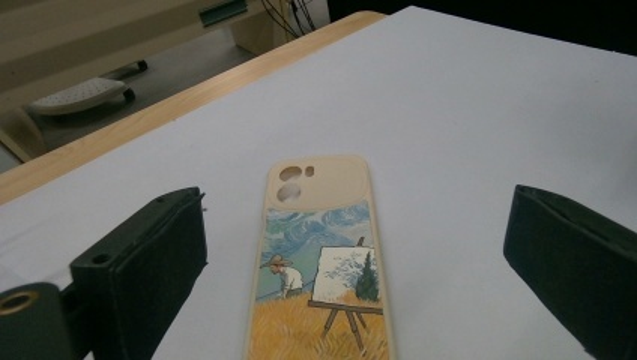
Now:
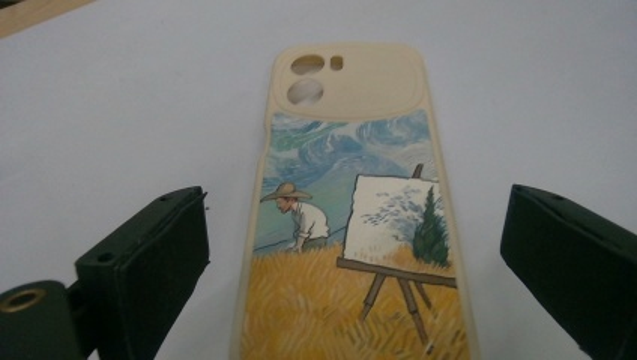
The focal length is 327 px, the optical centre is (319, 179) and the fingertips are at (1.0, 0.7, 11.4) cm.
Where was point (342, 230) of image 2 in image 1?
[311, 283]
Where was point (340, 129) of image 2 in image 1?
[311, 217]
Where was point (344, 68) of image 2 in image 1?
[315, 174]
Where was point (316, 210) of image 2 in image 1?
[295, 271]
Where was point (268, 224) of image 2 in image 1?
[264, 282]
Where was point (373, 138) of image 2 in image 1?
[332, 222]
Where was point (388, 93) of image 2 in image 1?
[343, 190]
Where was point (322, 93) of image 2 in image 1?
[299, 193]
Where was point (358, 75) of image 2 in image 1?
[323, 179]
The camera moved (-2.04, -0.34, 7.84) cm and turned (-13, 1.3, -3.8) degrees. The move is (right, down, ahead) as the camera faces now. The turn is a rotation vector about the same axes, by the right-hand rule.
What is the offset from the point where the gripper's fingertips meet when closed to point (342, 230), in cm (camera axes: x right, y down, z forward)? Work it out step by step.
Same point in image 1: (311, 283)
Lens distortion: small
Without the rotation = (311, 283) rotated by (13, -1.3, 3.8) degrees = (300, 205)
Parallax in x = 300 − 342 = -42 px
Pixels from centre = 300 − 319 = -19 px
Depth = (focal length × move right − pixels from centre × move ahead) ÷ parallax = (327 × (-2.04) − (-19) × 7.84) ÷ (-42) = (-667.08 − (-148.96)) ÷ (-42) = -518.12 ÷ (-42) = 12.3 cm
Right of the camera = (x − centre x) × depth ÷ focal length = (342 − 319) × 12.3 ÷ 327 = 0.9 cm
Down from the camera = (y − centre y) × depth ÷ focal length = (230 − 179) × 12.3 ÷ 327 = 1.9 cm
Offset = (right, down, depth) − fingertips = (0.9, 1.9, 12.3) − (1.0, 0.7, 11.4) = (-0.1, 1.2, 0.9) cm
If I closed now, would that point be between the fingertips? maybe
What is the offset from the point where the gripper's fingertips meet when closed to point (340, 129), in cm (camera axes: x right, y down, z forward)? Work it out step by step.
Same point in image 1: (311, 217)
Lens distortion: small
Without the rotation = (311, 217) rotated by (13, -1.3, 3.8) degrees = (304, 142)
Parallax in x = 304 − 340 = -36 px
Pixels from centre = 304 − 319 = -15 px
Depth = (focal length × move right − pixels from centre × move ahead) ÷ parallax = (327 × (-2.04) − (-15) × 7.84) ÷ (-36) = (-667.08 − (-117.6)) ÷ (-36) = -549.48 ÷ (-36) = 15.3 cm
Right of the camera = (x − centre x) × depth ÷ focal length = (340 − 319) × 15.3 ÷ 327 = 1.0 cm
Down from the camera = (y − centre y) × depth ÷ focal length = (129 − 179) × 15.3 ÷ 327 = -2.3 cm
Offset = (right, down, depth) − fingertips = (1.0, -2.3, 15.3) − (1.0, 0.7, 11.4) = (0.0, -3.0, 3.9) cm
If I closed now, would that point be between the fingertips? no
